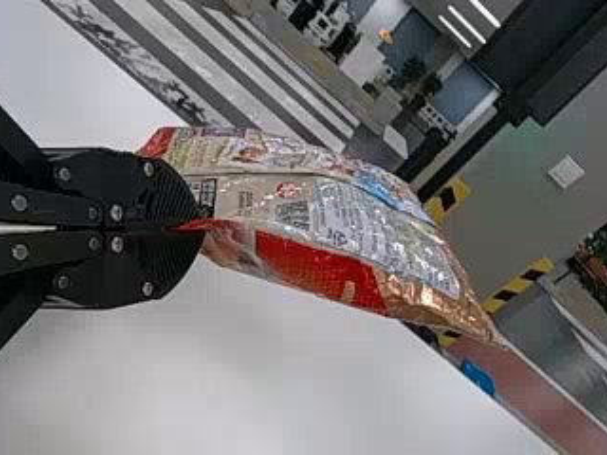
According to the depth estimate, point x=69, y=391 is 0.3 m from the camera.
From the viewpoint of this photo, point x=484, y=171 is 2.0 m away.
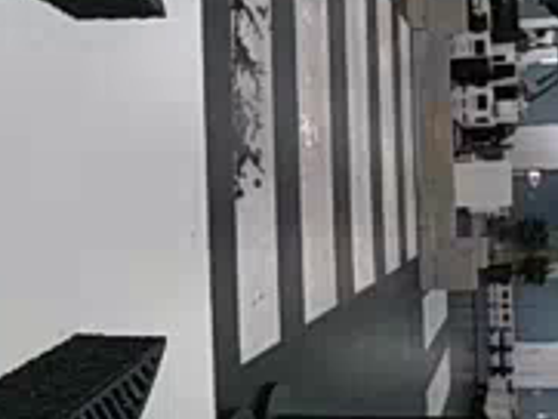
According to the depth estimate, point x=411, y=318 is 6.0 m from the camera.
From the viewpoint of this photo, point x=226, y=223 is 2.5 m away.
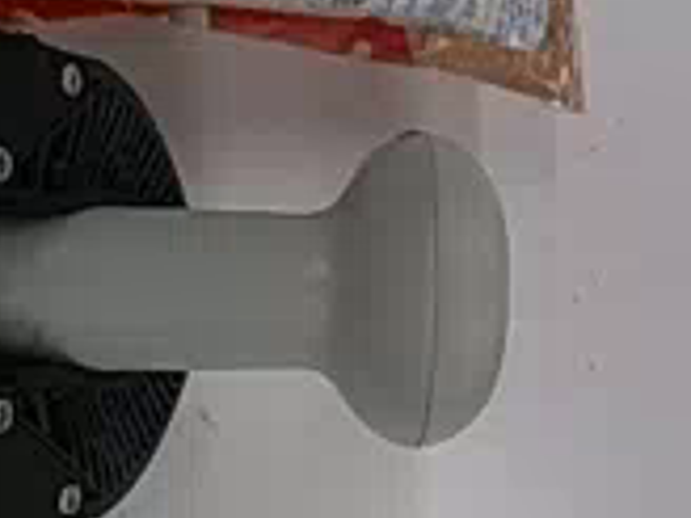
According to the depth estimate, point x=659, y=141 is 0.4 m from the camera.
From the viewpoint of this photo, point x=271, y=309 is 0.2 m away.
